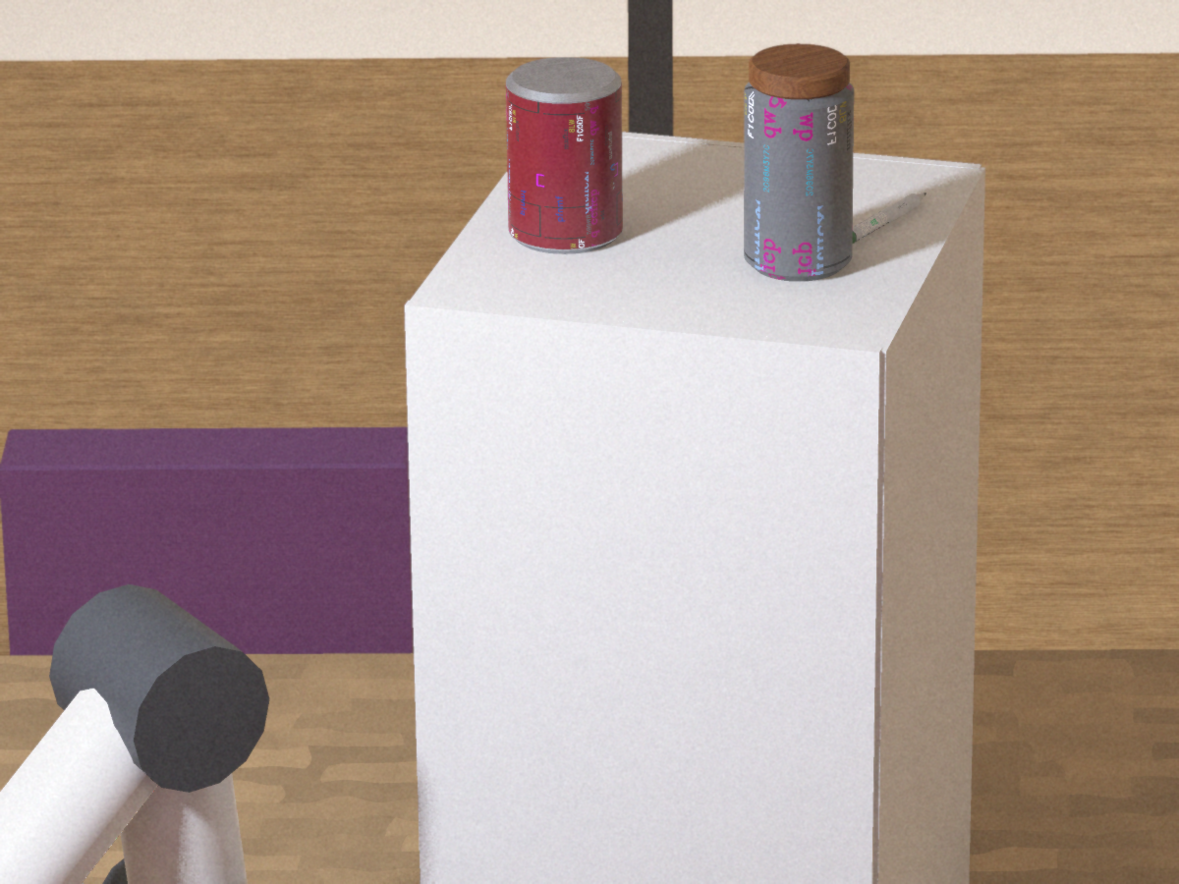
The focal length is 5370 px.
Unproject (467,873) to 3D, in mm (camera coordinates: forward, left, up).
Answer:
(3534, 80, -284)

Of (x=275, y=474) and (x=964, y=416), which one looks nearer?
(x=964, y=416)

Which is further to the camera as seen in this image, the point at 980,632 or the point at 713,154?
the point at 980,632

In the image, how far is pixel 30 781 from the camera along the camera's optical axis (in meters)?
3.338

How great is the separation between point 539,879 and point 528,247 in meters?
0.418

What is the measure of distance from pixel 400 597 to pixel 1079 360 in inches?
45.22

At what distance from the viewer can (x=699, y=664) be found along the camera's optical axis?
342.2 cm

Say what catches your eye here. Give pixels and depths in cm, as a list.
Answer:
- jar (798, 162): 336.0 cm

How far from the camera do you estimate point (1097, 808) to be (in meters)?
3.904

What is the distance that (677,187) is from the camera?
11.634 ft

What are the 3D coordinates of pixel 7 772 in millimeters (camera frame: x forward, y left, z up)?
(3970, 430, -244)

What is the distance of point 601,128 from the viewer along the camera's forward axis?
3.413 metres

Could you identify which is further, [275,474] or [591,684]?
[275,474]

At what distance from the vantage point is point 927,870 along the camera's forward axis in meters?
3.633

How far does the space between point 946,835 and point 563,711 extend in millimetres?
360

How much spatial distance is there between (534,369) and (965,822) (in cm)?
58.4

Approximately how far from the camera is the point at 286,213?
7148mm

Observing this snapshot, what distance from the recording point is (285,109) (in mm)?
7493
